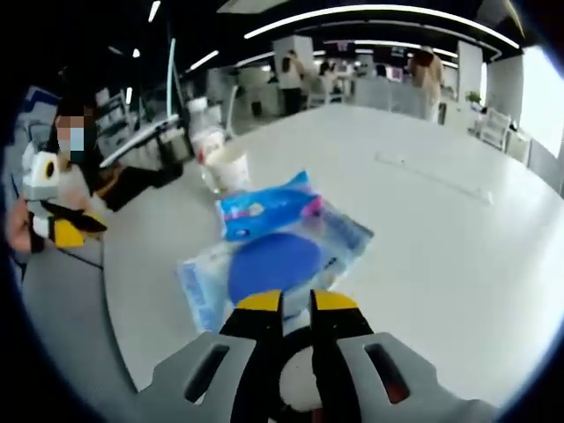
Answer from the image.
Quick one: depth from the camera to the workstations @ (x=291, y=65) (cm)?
247.4
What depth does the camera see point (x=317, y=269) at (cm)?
18.1
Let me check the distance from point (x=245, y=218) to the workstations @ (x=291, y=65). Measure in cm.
326.4
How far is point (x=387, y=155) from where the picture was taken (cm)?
37.3
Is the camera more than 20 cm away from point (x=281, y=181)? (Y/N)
Y.
